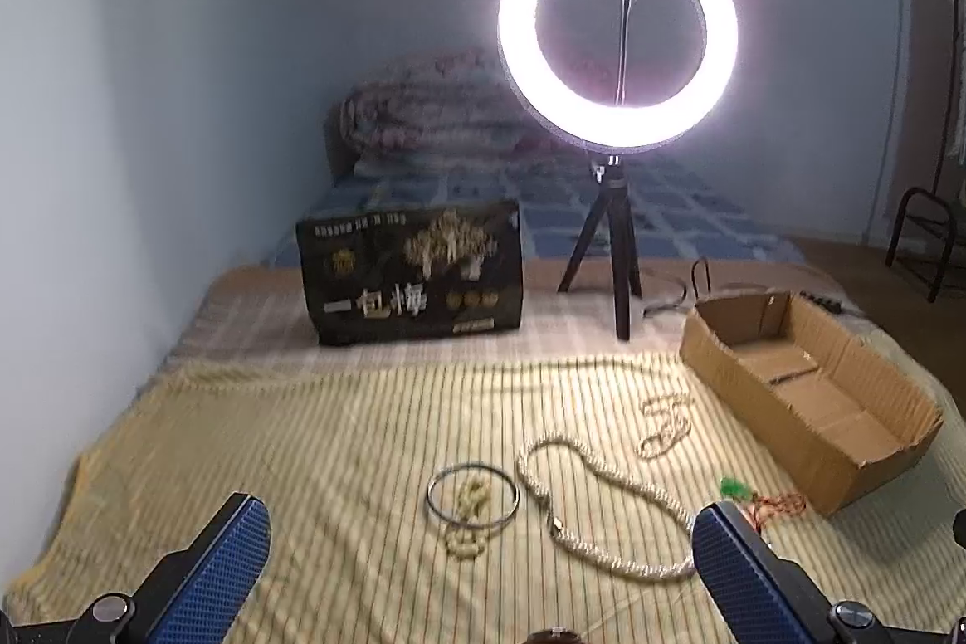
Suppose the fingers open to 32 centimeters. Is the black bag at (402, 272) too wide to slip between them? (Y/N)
N
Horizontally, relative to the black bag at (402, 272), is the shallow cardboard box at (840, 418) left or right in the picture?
right
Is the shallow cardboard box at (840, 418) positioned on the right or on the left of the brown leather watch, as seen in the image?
right
